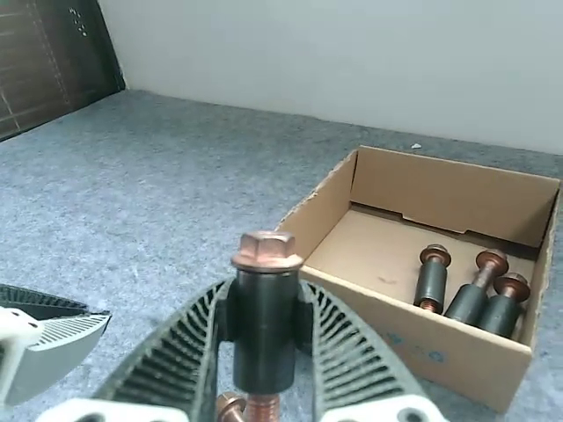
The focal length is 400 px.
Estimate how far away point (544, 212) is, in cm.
27.5
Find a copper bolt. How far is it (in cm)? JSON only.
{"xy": [513, 286], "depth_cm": 24.7}
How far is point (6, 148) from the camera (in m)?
0.566
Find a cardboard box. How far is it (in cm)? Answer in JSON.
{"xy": [385, 204], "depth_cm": 33.7}
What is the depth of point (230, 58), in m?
0.568
